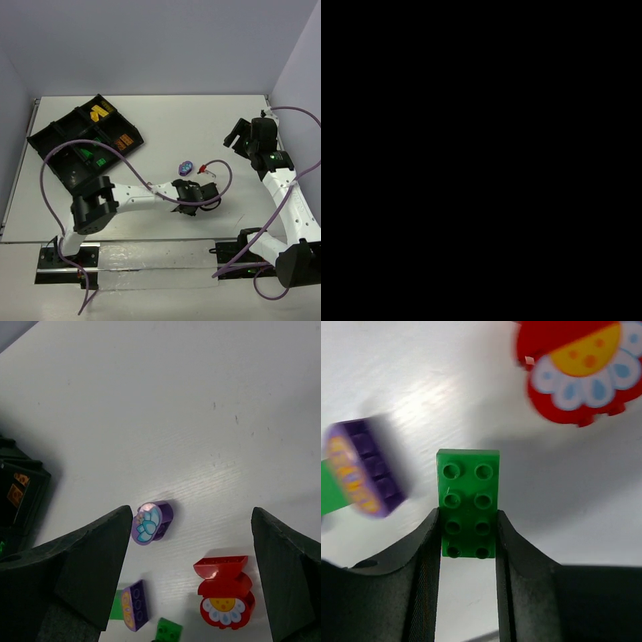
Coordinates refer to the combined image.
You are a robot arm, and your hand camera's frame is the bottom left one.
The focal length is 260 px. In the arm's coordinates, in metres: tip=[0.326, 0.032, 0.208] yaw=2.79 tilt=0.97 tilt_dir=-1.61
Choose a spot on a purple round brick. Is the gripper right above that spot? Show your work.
Purple round brick: at (152, 522)
Where the gripper would land: (261, 499)
Error right in the picture ≈ -0.139 m
Error up in the picture ≈ -0.031 m
Picture right, in the arm's axes = (cos(yaw), sin(yaw)) = (cos(2.79), sin(2.79)) = (-0.939, 0.344)
Picture up, in the arm's axes = (-sin(yaw), cos(yaw)) = (-0.344, -0.939)
Move = error right × picture right + error up × picture up = -0.139 × (-0.939, 0.344) + (-0.031) × (-0.344, -0.939) = (0.141, -0.019) m
Goal = tip + move = (0.326, 0.032) + (0.141, -0.019) = (0.467, 0.013) m
Length of the move = √(0.141² + (-0.019)²) = 0.142 m
Lined up (within 0.02 m)? 0.142 ≥ 0.02, so no
